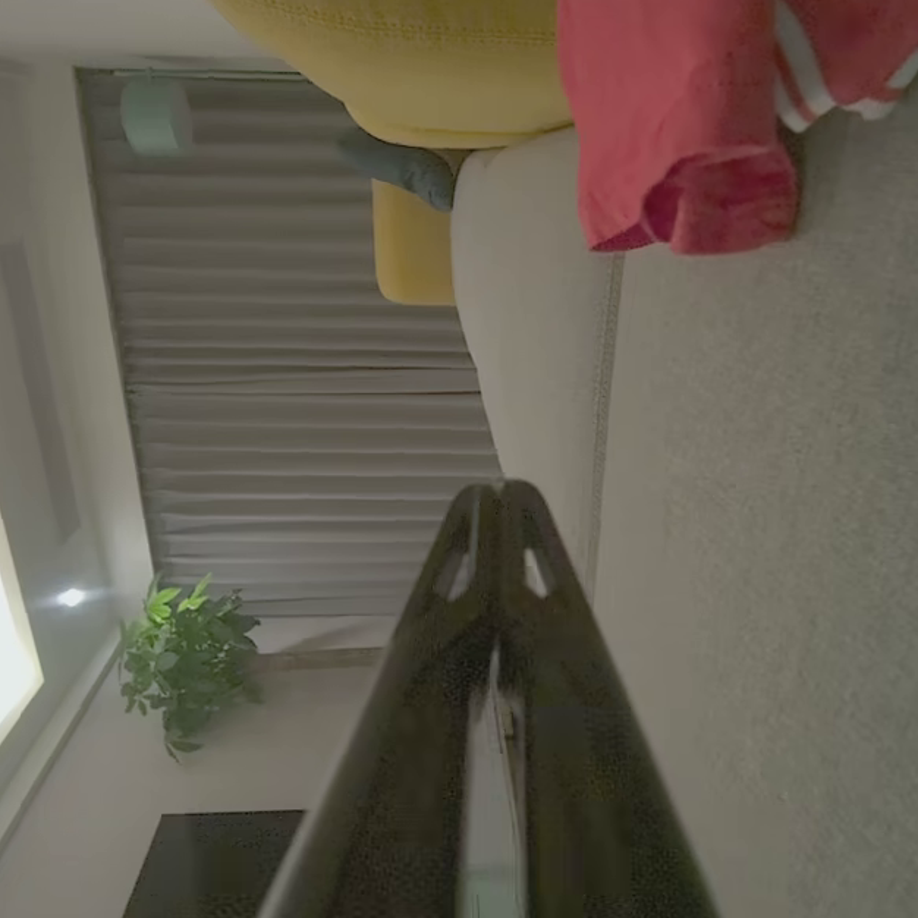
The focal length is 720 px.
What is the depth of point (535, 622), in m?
0.08
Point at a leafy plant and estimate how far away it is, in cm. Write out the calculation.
Pixel: (186, 659)
Opposite edges: (127, 703), (242, 613)
Apparent size = √((242 - 127)² + (703 - 613)²) = 146 px
Real size ≈ 74.1 cm
Distance = focal length · real size / apparent size = 720 · 74.1 / 146 = 365.4 cm
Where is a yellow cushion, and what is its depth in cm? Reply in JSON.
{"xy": [408, 226], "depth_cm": 279.6}
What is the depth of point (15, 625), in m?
3.44
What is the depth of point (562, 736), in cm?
6.6
